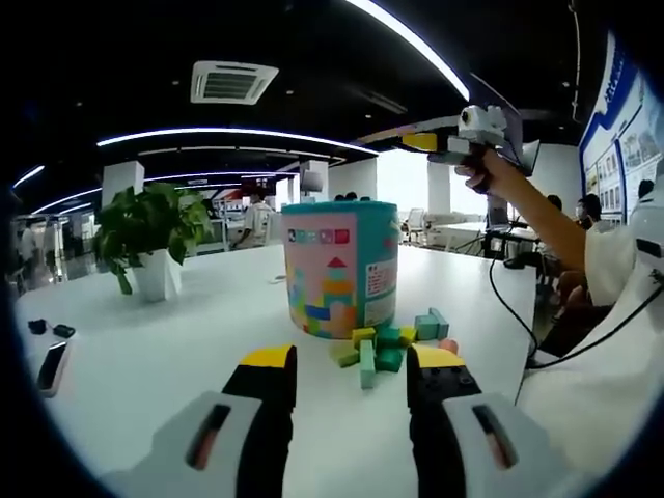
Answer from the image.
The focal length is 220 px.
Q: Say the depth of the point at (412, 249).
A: 1.02 meters
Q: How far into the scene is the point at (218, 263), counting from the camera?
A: 0.80 meters
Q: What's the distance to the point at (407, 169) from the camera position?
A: 5.20 meters
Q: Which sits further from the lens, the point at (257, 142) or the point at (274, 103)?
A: the point at (257, 142)
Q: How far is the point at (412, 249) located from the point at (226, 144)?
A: 5.48 meters
